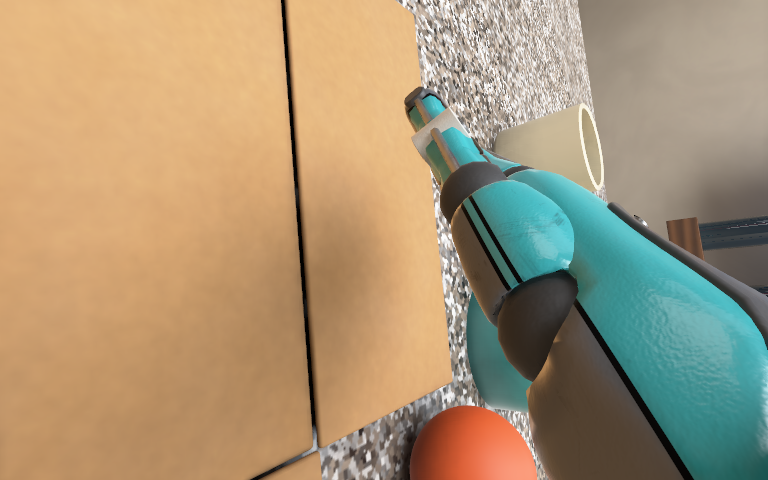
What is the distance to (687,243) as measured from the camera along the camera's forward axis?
4.739 feet

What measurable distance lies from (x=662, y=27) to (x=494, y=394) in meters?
2.533

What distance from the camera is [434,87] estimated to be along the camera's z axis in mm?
282

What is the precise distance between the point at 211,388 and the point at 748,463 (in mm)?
126

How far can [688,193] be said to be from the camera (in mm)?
1993

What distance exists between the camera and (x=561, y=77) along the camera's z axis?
58.5 centimetres

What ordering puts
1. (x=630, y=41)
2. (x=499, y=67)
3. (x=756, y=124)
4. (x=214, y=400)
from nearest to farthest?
1. (x=214, y=400)
2. (x=499, y=67)
3. (x=756, y=124)
4. (x=630, y=41)

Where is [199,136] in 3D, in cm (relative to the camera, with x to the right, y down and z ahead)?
(-6.0, -3.4, 13.4)

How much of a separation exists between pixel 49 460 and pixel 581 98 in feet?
2.507

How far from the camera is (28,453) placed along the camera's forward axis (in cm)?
9.2

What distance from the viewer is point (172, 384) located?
0.117 meters

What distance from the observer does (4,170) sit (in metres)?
0.095

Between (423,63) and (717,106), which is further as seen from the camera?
(717,106)

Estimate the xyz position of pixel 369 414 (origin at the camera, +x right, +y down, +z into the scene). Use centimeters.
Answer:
(-0.6, 7.4, 17.4)

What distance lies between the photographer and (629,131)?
2154mm

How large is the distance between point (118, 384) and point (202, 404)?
0.081 feet

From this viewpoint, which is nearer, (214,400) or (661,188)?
(214,400)

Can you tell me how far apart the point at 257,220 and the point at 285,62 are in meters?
0.077

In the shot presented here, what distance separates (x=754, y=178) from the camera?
6.054ft

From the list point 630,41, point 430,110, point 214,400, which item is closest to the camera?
point 430,110

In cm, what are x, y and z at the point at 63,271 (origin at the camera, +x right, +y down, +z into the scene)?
(-7.9, 0.8, 10.1)

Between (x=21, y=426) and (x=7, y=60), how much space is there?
0.280ft

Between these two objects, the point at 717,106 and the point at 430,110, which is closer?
the point at 430,110
